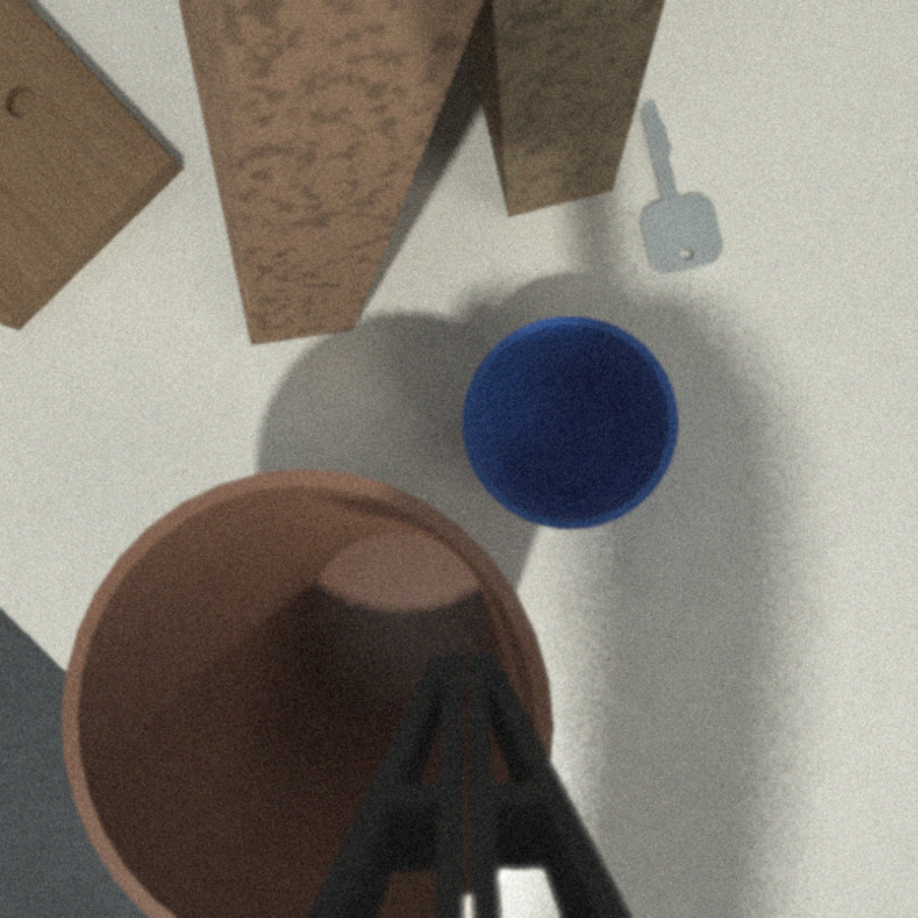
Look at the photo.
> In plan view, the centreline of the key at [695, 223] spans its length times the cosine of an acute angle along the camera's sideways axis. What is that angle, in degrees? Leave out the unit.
78
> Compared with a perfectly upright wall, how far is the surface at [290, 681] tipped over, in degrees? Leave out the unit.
8
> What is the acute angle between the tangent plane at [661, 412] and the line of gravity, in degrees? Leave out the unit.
7
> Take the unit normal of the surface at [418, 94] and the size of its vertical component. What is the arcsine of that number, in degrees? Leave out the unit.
0
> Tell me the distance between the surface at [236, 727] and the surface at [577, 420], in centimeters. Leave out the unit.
12.7
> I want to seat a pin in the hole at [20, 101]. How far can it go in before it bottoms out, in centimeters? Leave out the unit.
0.3
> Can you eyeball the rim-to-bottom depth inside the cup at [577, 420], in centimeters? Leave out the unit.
4.3
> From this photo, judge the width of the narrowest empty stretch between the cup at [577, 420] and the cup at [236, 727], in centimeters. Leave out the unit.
1.3
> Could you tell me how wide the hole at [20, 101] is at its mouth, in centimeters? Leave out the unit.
1.1
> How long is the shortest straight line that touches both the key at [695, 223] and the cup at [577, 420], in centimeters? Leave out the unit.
3.9
